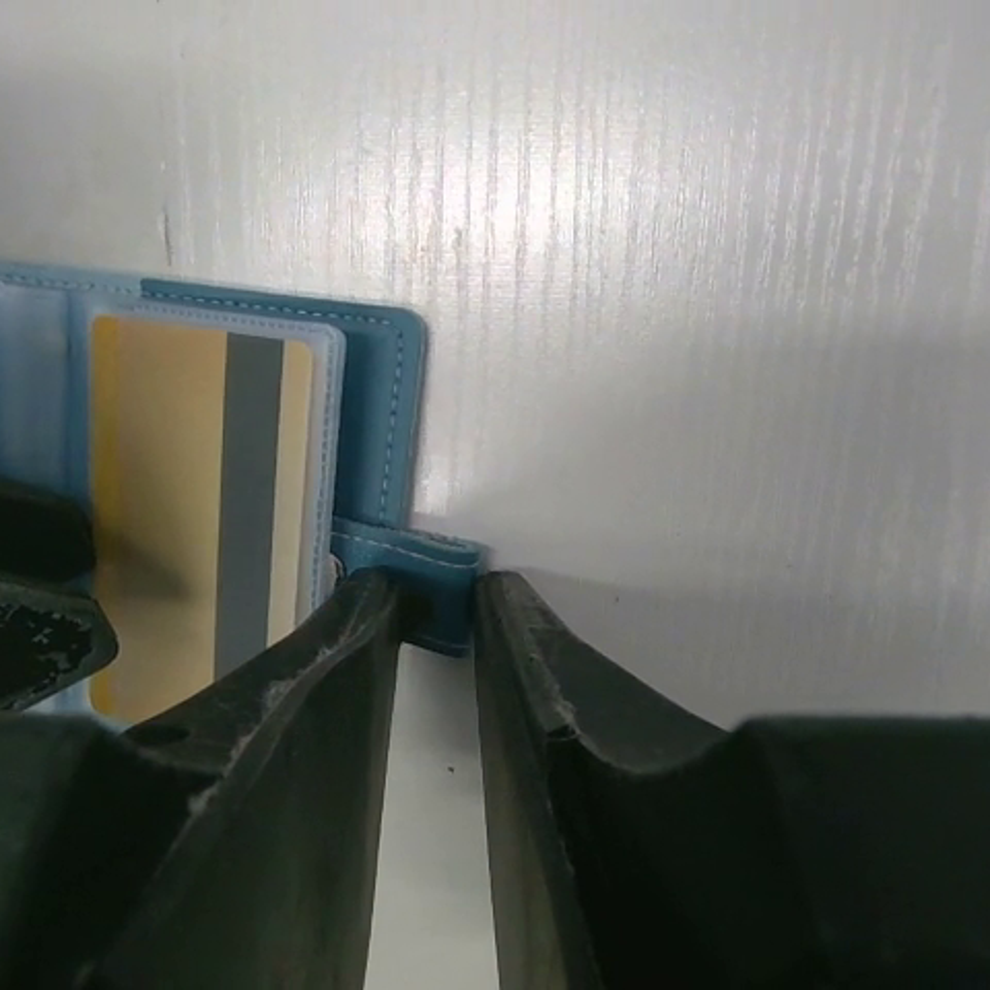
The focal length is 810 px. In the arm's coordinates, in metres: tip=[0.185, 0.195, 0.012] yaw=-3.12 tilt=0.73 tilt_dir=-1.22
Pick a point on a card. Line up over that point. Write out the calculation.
Card: at (199, 407)
Where the gripper would land: (435, 590)
Offset right in the picture ≈ -0.044 m
Offset up in the picture ≈ 0.033 m
Picture right, in the arm's axes = (cos(yaw), sin(yaw)) = (cos(-3.12), sin(-3.12)) = (-1.000, -0.022)
Picture up, in the arm's axes = (-sin(yaw), cos(yaw)) = (0.022, -1.000)
Move = offset right × picture right + offset up × picture up = -0.044 × (-1.000, -0.022) + 0.033 × (0.022, -1.000) = (0.045, -0.032) m
Goal = tip + move = (0.185, 0.195) + (0.045, -0.032) = (0.230, 0.163) m
Length of the move = √(0.045² + (-0.032)²) = 0.055 m
Lined up before moving (within 0.02 m)? 0.055 ≥ 0.02, so no
